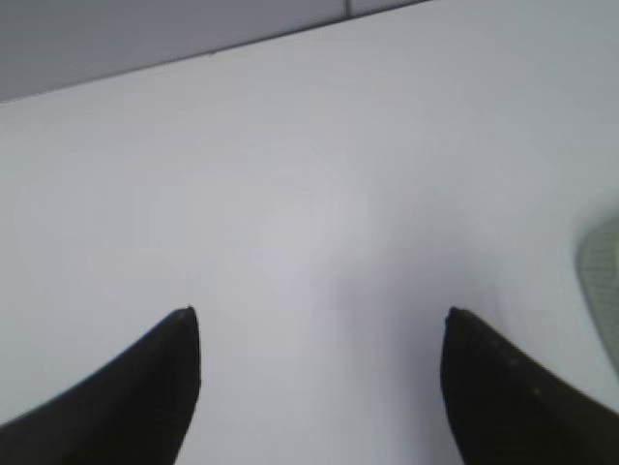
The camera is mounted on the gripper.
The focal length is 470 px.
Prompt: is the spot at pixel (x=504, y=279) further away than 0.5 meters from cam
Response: No

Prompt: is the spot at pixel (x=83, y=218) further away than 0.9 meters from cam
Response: No

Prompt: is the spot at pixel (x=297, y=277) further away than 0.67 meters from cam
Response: No

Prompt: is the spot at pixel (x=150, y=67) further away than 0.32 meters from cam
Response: Yes

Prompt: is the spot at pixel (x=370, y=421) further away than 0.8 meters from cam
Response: No

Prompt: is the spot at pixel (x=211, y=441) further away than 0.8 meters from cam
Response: No

